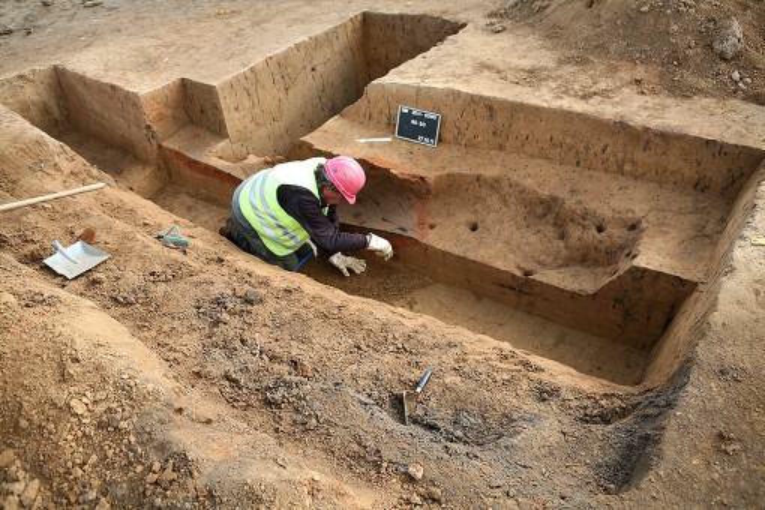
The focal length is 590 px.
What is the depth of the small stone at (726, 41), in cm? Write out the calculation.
Opposite edges: (729, 18), (729, 60)
Actual size ≈ 35.5 cm
Size in the image = 60 - 18 = 42 px
Depth = focal length * actual size / size in the image = 590 * 35.5 / 42 = 498.7 cm
